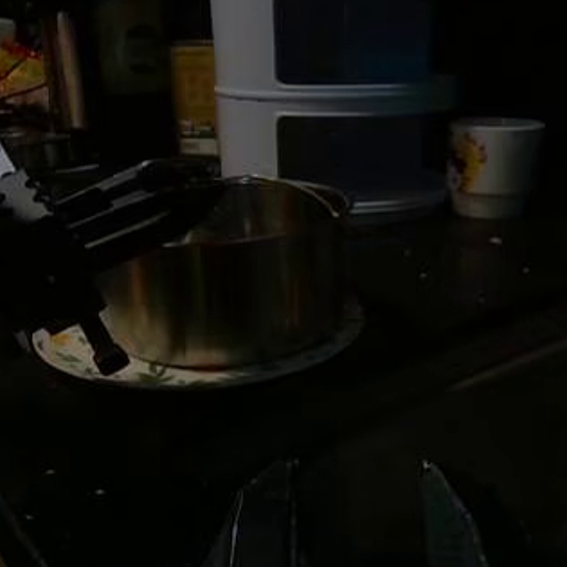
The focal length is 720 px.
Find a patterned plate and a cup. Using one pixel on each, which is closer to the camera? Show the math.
Patterned plate: at (67, 353), depth: about 39.7 cm
Cup: at (490, 148), depth: about 64.8 cm
Compare the depths: 39.7 < 64.8
Closer: patterned plate
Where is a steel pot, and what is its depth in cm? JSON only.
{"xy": [251, 290], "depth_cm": 37.0}
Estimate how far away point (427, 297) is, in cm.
49.6
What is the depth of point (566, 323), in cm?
51.4
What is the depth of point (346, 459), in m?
0.393
